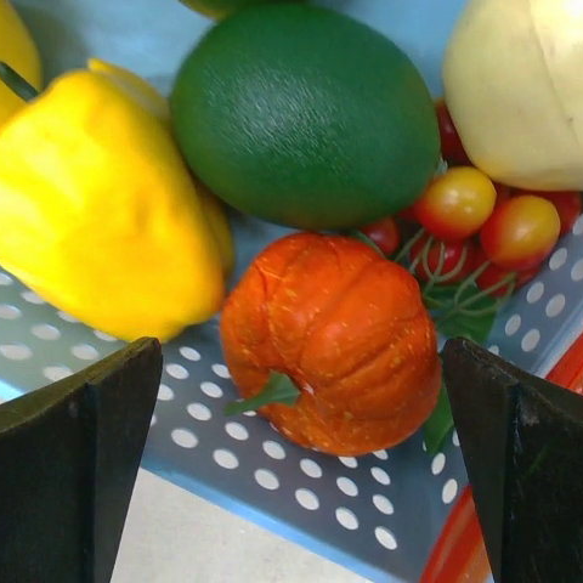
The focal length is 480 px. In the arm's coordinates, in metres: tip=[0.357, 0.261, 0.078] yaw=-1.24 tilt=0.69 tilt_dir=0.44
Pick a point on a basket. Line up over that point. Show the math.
Basket: pixel (372, 513)
Going straight down, the gripper lands at: (301, 348)
Gap right in the picture ≈ 0.024 m
Gap up in the picture ≈ -0.054 m
Picture right, in the arm's axes = (cos(yaw), sin(yaw)) = (cos(-1.24), sin(-1.24)) = (0.325, -0.946)
Picture up, in the arm's axes = (-sin(yaw), cos(yaw)) = (0.946, 0.325)
Move = gap right × picture right + gap up × picture up = 0.024 × (0.325, -0.946) + (-0.054) × (0.946, 0.325) = (-0.043, -0.040) m
Target = tip + move = (0.357, 0.261) + (-0.043, -0.040) = (0.314, 0.221) m
Length of the move = √((-0.043)² + (-0.040)²) = 0.059 m
Lined up to begin with (within 0.02 m)? 0.059 ≥ 0.02, so no
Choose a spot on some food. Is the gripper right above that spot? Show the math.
Food: pixel (315, 140)
Going straight down, the gripper lands at: (301, 348)
Gap right in the picture ≈ 0.004 m
Gap up in the picture ≈ 0.062 m
Picture right, in the arm's axes = (cos(yaw), sin(yaw)) = (cos(-1.24), sin(-1.24)) = (0.325, -0.946)
Picture up, in the arm's axes = (-sin(yaw), cos(yaw)) = (0.946, 0.325)
Move = gap right × picture right + gap up × picture up = 0.004 × (0.325, -0.946) + 0.062 × (0.946, 0.325) = (0.060, 0.016) m
Target = tip + move = (0.357, 0.261) + (0.060, 0.016) = (0.417, 0.277) m
Length of the move = √(0.060² + 0.016²) = 0.062 m
Lined up (within 0.02 m)? 0.062 ≥ 0.02, so no
